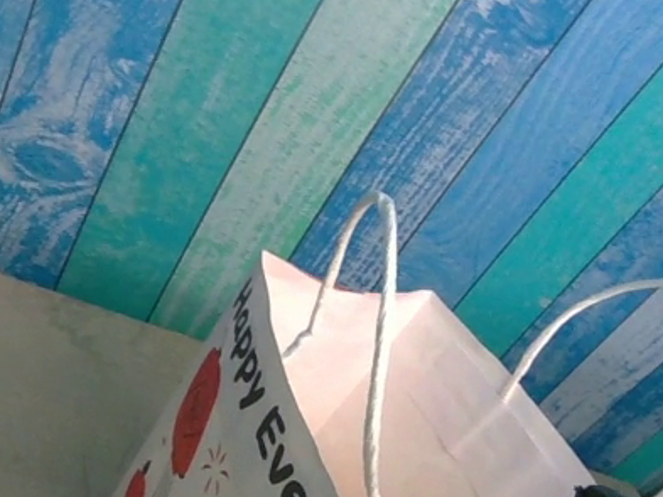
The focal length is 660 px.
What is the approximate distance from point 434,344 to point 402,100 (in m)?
0.286

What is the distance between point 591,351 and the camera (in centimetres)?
77.9

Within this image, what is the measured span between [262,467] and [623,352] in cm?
66.8

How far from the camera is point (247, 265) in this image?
634mm

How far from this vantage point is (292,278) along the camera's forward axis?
11.63 inches

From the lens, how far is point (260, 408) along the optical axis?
0.241 m

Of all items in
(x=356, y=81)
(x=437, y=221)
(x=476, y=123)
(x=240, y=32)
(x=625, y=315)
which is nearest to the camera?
(x=240, y=32)

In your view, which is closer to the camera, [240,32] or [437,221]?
[240,32]

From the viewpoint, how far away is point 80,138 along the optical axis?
1.753 feet

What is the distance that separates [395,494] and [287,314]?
0.132m

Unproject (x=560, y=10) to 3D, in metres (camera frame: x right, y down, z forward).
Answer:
(0.180, -0.188, 0.558)

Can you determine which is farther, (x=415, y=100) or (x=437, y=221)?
(x=437, y=221)

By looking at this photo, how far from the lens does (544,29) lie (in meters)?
0.564

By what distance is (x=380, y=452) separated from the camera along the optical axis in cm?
36.4

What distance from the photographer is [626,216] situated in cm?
68.2

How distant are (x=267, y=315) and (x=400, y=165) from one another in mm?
374

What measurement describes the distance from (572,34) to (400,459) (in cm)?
39.2

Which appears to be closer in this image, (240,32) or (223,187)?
(240,32)

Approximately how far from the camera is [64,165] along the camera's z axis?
21.40 inches

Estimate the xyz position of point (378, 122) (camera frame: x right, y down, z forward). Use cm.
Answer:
(3.9, -10.7, 58.0)

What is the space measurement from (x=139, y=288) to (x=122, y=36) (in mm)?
236

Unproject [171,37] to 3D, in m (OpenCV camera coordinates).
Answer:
(-0.124, -0.162, 0.509)

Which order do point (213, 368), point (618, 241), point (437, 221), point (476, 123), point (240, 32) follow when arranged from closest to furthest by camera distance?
point (213, 368)
point (240, 32)
point (476, 123)
point (437, 221)
point (618, 241)
